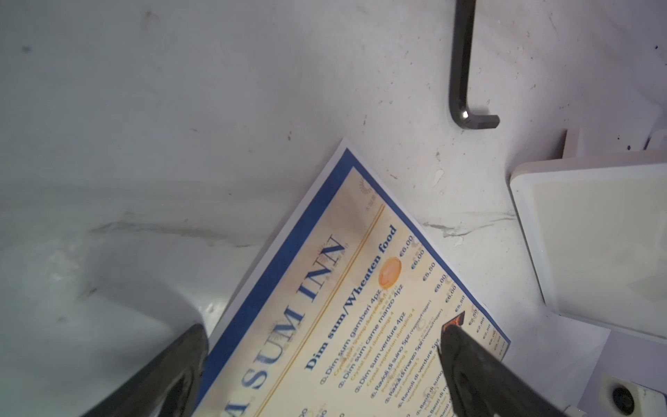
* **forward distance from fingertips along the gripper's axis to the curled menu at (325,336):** 2 cm.
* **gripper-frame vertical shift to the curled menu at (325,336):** Down 3 cm.
